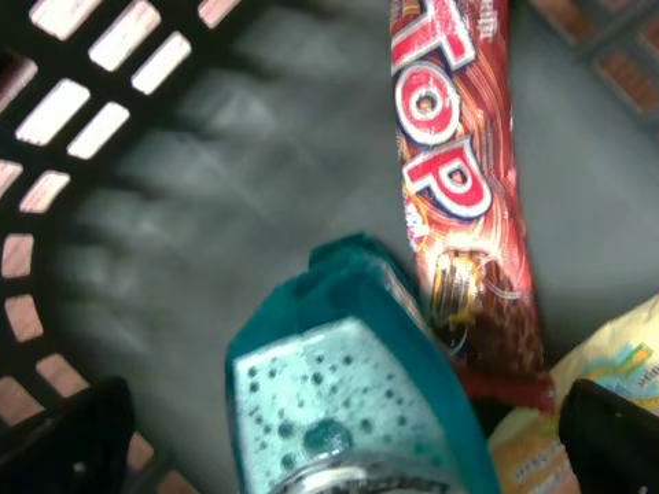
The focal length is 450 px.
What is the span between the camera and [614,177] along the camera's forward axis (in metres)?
0.177

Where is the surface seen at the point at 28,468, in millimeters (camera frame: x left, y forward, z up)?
(48, 72, -35)

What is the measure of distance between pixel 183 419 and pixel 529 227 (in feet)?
0.566

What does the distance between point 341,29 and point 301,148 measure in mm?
52

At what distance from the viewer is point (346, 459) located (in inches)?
2.31

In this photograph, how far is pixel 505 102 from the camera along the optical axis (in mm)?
169

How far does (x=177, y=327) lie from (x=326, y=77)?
12.6 centimetres

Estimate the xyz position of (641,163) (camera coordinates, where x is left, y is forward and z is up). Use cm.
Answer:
(-12.6, 17.4, 3.3)

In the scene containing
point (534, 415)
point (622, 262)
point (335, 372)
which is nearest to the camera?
point (335, 372)

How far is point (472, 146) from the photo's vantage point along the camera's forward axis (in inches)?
6.64

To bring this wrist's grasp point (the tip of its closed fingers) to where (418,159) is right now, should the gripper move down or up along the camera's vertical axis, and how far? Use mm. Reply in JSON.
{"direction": "up", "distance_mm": 68}

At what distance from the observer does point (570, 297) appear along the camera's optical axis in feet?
0.601

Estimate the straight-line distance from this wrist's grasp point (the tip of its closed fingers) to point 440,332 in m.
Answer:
0.091

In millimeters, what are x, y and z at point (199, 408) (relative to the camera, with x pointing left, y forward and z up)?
(58, 200, -72)

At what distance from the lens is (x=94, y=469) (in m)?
0.089

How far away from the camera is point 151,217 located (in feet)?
0.647

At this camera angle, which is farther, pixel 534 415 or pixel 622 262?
pixel 622 262

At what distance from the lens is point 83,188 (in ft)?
0.609

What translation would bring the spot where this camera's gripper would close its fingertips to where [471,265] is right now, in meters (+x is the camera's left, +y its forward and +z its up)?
(-0.053, 0.075, 0.027)

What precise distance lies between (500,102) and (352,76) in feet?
0.201

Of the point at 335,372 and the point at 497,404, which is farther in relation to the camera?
the point at 497,404

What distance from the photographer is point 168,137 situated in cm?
19.1

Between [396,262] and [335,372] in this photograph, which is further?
[396,262]

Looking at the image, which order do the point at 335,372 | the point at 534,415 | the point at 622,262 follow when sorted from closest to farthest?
1. the point at 335,372
2. the point at 534,415
3. the point at 622,262

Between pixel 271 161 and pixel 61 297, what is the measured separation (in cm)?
10.8

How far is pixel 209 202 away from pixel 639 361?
0.579 feet

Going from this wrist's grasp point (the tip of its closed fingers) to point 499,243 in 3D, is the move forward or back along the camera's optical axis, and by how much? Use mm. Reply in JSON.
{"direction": "forward", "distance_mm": 75}
